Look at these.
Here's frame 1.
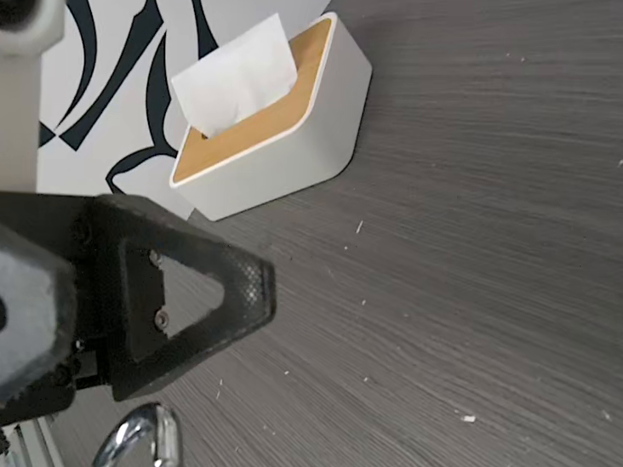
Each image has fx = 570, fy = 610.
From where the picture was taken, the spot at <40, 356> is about 0.09 m away.
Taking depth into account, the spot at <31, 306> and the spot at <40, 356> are 0.01 m apart.
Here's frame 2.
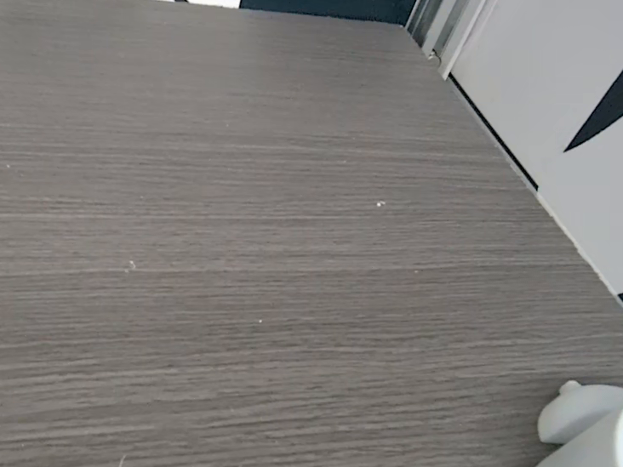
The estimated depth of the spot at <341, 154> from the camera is 0.33 m.
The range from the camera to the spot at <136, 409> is 0.17 m.
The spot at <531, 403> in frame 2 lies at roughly 0.24 m from the camera.
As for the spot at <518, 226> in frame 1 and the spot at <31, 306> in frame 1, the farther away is the spot at <518, 226> in frame 1.
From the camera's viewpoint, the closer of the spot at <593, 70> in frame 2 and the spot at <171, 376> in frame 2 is the spot at <171, 376> in frame 2.
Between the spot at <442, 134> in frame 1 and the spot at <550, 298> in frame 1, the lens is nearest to the spot at <550, 298> in frame 1.
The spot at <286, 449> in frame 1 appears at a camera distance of 0.39 m.
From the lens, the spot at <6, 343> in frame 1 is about 0.10 m away.
